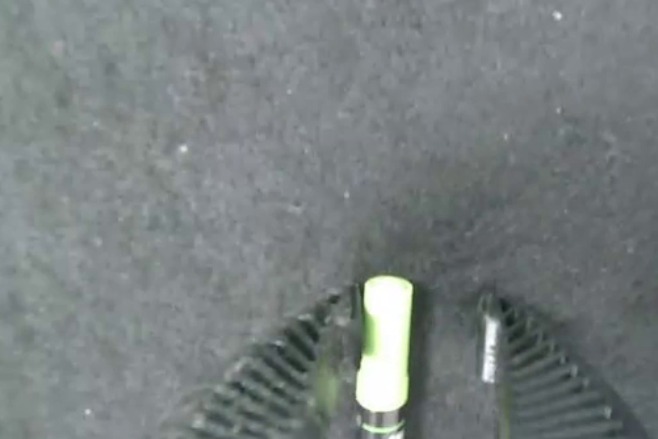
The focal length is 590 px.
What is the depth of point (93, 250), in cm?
11.8
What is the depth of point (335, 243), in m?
0.115
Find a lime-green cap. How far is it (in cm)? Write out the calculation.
Pixel: (385, 334)
Edges: (381, 412), (388, 277)
Span in pixels = sqrt((388 - 381)^2 + (412 - 277)^2) = 135 px
Actual span: about 2.7 cm
Depth = focal length * actual span / span in pixels = 590 * 2.7 / 135 = 11.8 cm
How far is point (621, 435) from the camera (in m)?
0.089
